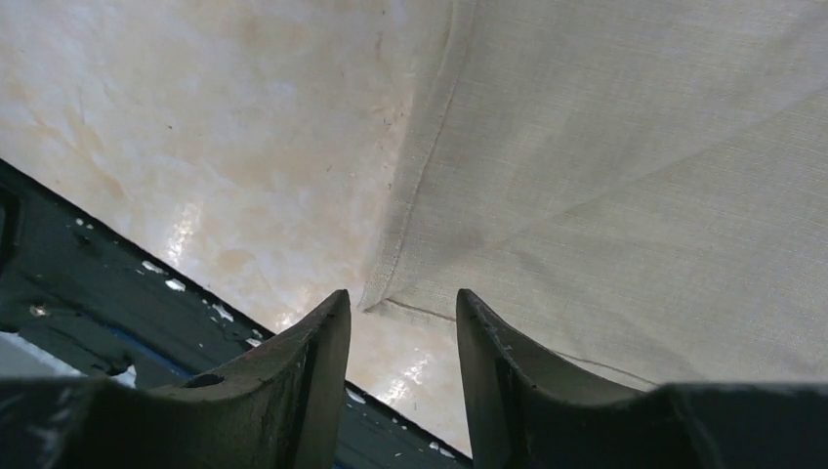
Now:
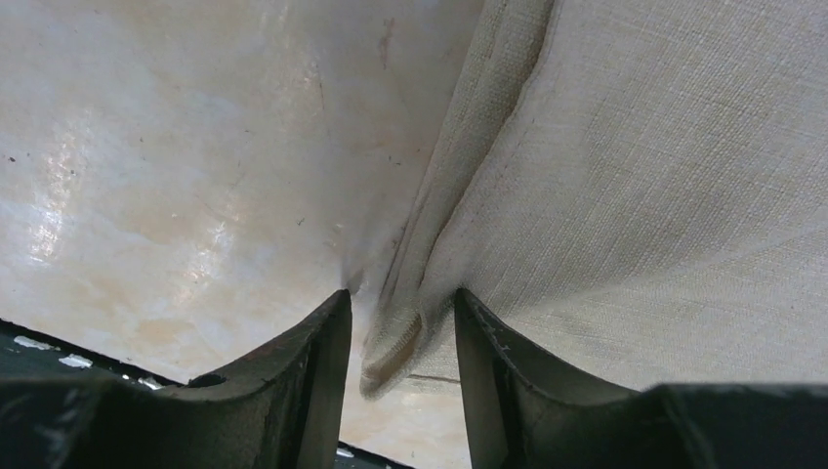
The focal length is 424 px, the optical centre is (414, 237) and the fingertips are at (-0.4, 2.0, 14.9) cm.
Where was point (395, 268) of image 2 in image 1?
[389, 212]
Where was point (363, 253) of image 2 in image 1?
[368, 192]
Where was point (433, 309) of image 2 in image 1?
[417, 245]
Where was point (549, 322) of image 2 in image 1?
[509, 259]
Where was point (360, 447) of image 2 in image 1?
[369, 390]
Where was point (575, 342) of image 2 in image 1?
[533, 279]
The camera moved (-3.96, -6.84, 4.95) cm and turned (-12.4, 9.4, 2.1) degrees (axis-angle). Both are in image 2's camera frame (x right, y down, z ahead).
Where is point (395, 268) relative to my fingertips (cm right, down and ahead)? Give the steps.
Same point in image 1: (389, 212)
Lens distortion: small
Without the rotation = (389, 212) rotated by (12.4, -9.4, -2.1) degrees = (313, 118)
Shift in y = 118 - 268 = -150 px
Pixels from centre = 118 - 237 = -119 px
Depth = (focal length · move down - pixels from centre · move ahead) / shift = (424 · (-6.84) - (-119) · 4.95) / (-150) = (-2900.16 - (-589.05)) / (-150) = -2311.11 / (-150) = 15.4 cm
Right of the camera = (x - centre x) · depth / focal length = (395 - 414) · 15.4 / 424 = -0.7 cm
Down from the camera = (y - centre y) · depth / focal length = (268 - 237) · 15.4 / 424 = 1.1 cm
Offset = (right, down, depth) - fingertips = (-0.7, 1.1, 15.4) - (-0.4, 2.0, 14.9) = (-0.3, -0.9, 0.5) cm
Would the fingertips close on that exact spot? maybe
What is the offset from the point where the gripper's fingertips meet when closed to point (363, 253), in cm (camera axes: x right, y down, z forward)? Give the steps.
Same point in image 1: (368, 192)
Lens distortion: small
Without the rotation = (368, 192) rotated by (12.4, -9.4, -2.1) degrees = (288, 95)
Shift in y = 95 - 253 = -158 px
Pixels from centre = 95 - 237 = -142 px
Depth = (focal length · move down - pixels from centre · move ahead) / shift = (424 · (-6.84) - (-142) · 4.95) / (-158) = (-2900.16 - (-702.9)) / (-158) = -2197.26 / (-158) = 13.9 cm
Right of the camera = (x - centre x) · depth / focal length = (363 - 414) · 13.9 / 424 = -1.7 cm
Down from the camera = (y - centre y) · depth / focal length = (253 - 237) · 13.9 / 424 = 0.5 cm
Offset = (right, down, depth) - fingertips = (-1.7, 0.5, 13.9) - (-0.4, 2.0, 14.9) = (-1.3, -1.5, -1.0) cm
Would the fingertips close on that exact spot? maybe
